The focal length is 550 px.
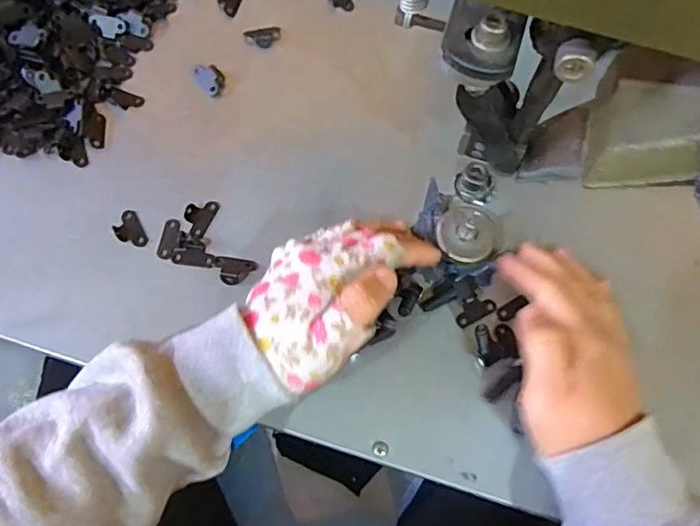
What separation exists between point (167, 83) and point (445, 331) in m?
0.280

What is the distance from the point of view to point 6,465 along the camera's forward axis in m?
0.261

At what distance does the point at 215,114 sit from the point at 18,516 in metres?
0.284

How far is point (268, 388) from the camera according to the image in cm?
28.7

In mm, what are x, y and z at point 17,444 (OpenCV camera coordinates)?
(-161, 89, 268)

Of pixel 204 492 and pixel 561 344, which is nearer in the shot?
pixel 561 344

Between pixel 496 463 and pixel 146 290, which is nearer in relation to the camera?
pixel 496 463

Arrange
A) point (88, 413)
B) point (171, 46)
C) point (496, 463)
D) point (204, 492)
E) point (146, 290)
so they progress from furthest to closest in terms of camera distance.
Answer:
point (204, 492) > point (171, 46) > point (146, 290) > point (496, 463) > point (88, 413)

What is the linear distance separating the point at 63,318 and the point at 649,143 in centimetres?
34.9

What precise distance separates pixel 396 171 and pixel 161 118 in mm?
179

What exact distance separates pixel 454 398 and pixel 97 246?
25.9cm

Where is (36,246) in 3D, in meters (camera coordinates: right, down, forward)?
(-0.213, -0.010, 0.382)

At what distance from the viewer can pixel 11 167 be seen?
0.398 meters

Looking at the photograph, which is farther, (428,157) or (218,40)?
(218,40)

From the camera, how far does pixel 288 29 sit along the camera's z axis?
44.5 centimetres

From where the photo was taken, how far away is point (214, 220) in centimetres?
38.6

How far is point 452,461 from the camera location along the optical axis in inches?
12.97

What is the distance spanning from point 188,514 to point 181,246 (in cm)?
31.9

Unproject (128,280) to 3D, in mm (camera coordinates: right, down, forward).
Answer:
(-147, 13, 370)

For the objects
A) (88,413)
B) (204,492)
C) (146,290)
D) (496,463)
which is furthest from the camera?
(204,492)

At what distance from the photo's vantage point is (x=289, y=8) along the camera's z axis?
45.1 centimetres

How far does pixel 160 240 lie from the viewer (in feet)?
1.245

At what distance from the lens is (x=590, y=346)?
292 millimetres
